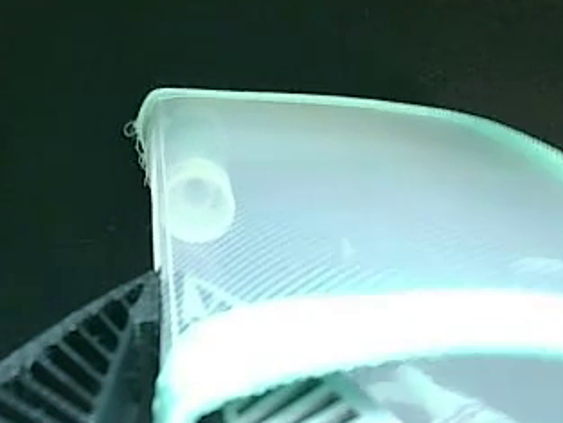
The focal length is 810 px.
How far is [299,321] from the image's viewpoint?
10.7 centimetres

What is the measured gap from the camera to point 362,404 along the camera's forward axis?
10.3 cm

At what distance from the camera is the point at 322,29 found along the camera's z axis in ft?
0.956

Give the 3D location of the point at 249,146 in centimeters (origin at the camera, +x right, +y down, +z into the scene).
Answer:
(-1.0, -2.0, 24.9)

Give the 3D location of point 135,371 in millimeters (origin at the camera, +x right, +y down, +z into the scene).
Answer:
(-22, 24, 123)

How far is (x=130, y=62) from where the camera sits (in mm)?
278

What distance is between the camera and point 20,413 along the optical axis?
10.1 cm

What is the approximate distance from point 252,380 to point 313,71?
0.658 ft

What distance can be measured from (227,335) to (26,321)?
0.176 metres

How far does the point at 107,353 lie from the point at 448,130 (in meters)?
0.188

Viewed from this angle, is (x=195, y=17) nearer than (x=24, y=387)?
No

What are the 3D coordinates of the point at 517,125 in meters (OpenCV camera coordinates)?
(0.086, -0.032, 0.300)

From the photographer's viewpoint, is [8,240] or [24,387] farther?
[8,240]

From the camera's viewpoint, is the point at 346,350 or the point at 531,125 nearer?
the point at 346,350

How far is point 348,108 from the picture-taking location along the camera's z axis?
0.918ft

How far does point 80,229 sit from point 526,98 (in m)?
0.167

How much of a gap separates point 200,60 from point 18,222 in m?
0.083

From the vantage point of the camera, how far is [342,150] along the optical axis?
0.259 meters

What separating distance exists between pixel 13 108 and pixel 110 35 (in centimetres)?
4.2

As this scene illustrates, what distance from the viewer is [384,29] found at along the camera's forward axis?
0.295m

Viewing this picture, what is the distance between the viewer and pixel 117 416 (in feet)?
0.369
